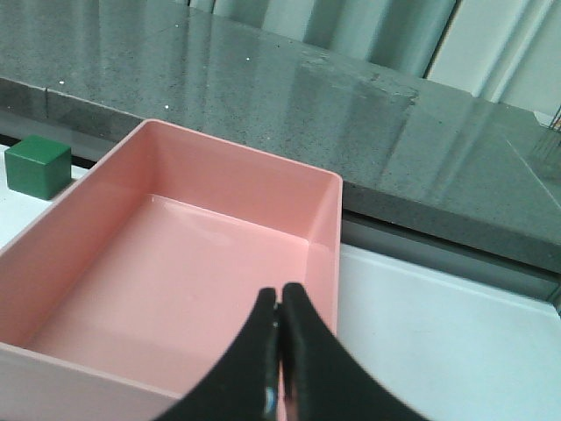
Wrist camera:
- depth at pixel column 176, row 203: 548 mm
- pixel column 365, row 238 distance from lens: 572 mm
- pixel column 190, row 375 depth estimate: 361 mm
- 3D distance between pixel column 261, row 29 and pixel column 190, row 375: 913 mm
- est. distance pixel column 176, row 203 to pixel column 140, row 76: 206 mm
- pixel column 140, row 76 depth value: 621 mm
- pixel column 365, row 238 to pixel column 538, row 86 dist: 777 mm
